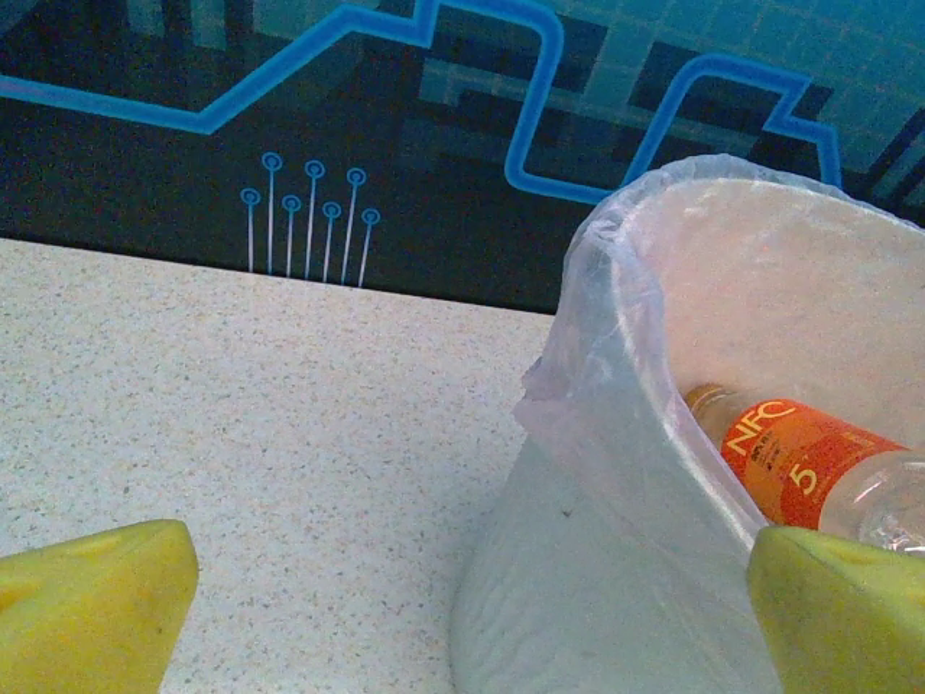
To move the orange-label bottle seen at <788, 448> closer to the middle of the picture, which way would it have to go, right or left?
left
Which side should I shove the orange-label bottle seen at <788, 448> from, right or left, so it slides out of the frame across the more distant side edge?
right
